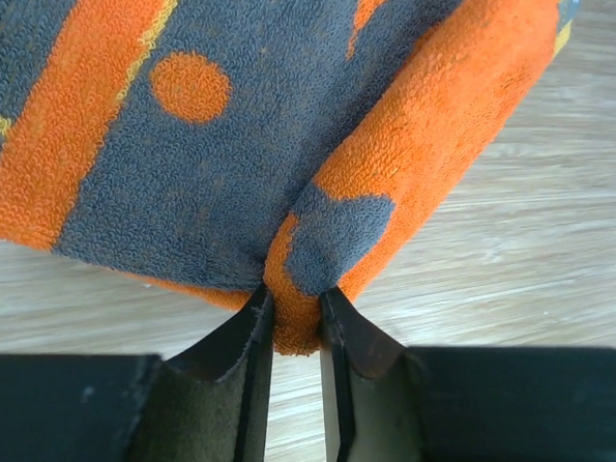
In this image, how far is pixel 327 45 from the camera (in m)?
0.121

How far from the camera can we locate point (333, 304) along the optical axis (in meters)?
0.116

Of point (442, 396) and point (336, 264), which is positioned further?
point (336, 264)

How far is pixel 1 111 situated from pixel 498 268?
19.9 cm

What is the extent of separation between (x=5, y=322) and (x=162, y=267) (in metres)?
0.052

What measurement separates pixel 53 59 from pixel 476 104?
117 mm

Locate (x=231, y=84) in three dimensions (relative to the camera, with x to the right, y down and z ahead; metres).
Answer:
(-0.022, -0.041, 0.115)

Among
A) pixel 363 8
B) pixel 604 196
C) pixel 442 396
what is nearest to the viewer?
pixel 442 396

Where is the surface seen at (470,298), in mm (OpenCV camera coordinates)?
(79, 33, 197)

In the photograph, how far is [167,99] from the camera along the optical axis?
0.362 feet

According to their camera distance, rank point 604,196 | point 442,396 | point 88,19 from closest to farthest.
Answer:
point 442,396 < point 88,19 < point 604,196

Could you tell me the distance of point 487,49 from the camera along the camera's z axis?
116 millimetres

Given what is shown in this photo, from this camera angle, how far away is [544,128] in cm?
17.2

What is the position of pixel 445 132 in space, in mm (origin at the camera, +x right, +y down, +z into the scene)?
(42, -30, 124)

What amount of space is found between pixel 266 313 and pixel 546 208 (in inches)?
5.98

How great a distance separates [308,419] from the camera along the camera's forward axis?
19.0cm

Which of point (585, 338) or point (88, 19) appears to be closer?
point (88, 19)

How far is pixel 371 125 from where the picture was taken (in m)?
0.122

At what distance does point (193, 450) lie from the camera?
0.041 m

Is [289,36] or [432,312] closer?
[289,36]

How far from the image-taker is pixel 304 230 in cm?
12.5

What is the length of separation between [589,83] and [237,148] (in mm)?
154
